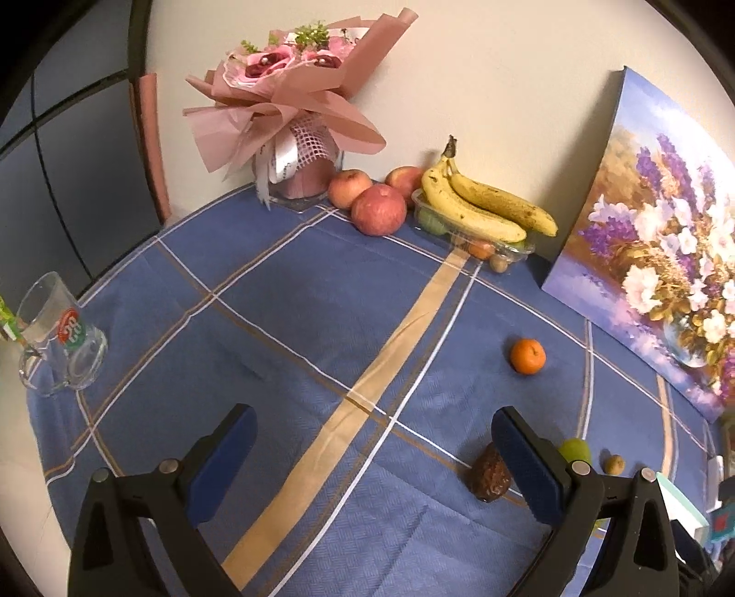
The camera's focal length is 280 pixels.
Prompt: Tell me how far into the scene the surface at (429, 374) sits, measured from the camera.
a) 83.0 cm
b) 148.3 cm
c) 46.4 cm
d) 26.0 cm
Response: d

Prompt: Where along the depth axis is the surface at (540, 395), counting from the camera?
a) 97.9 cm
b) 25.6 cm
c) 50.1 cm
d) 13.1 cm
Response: b

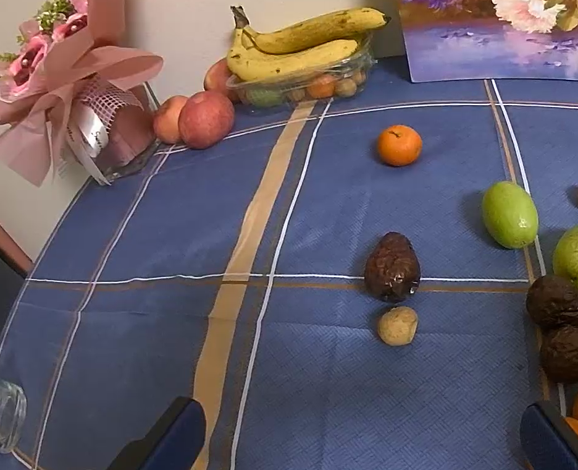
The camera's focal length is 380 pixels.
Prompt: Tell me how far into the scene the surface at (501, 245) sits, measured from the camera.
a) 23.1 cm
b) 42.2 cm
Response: a

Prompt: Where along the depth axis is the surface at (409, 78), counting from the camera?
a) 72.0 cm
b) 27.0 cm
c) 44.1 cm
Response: c

